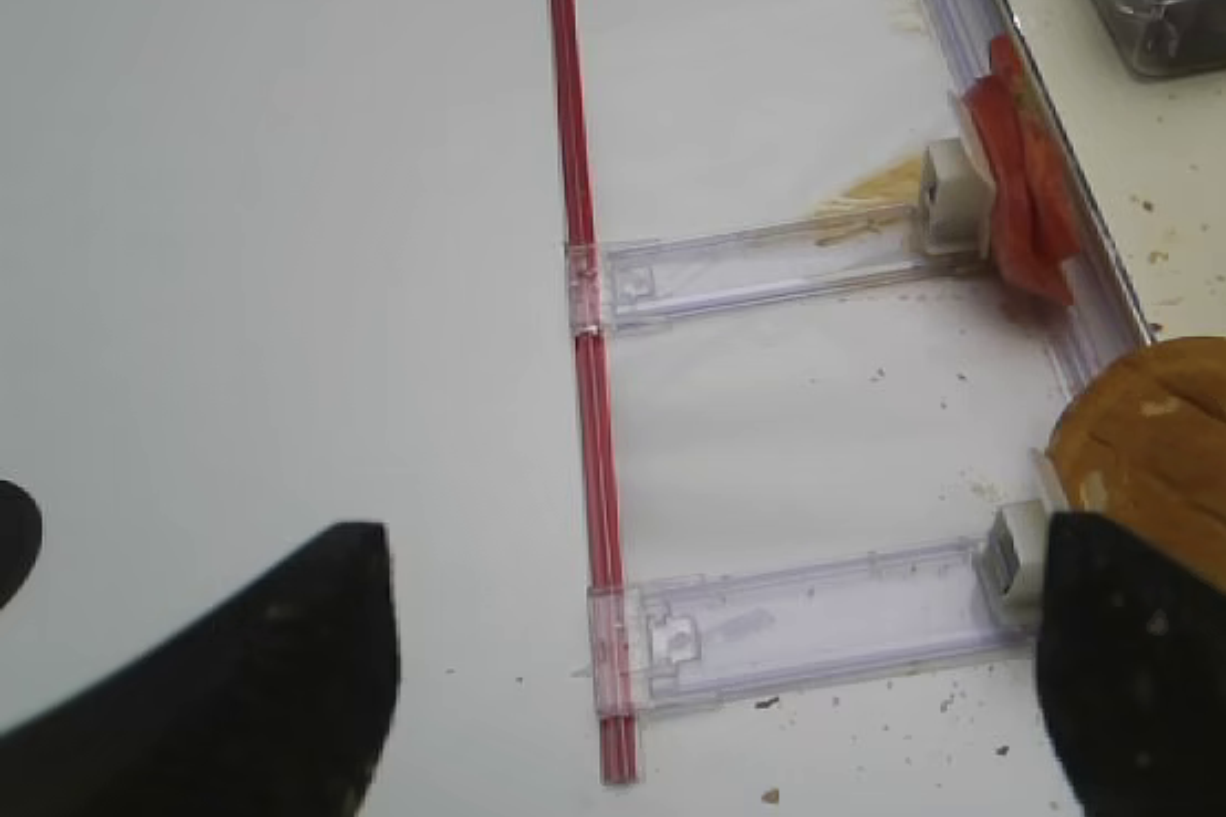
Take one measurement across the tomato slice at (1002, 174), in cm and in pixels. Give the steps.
Actual size ≈ 7.8 cm
Endpoints: (976, 85), (1038, 295)
Size in pixels = √((1038 − 976)² + (295 − 85)²) = 219 px
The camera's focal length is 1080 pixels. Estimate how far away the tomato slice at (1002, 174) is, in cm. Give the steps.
Depth = focal length × actual size ÷ size in pixels = 1080 × 7.8 ÷ 219 = 38.5 cm
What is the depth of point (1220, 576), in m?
0.28
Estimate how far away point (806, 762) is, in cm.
31.0
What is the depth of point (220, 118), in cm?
47.5
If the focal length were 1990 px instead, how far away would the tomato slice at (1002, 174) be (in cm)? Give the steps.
Depth = focal length × actual size ÷ size in pixels = 1990 × 7.8 ÷ 219 = 70.9 cm
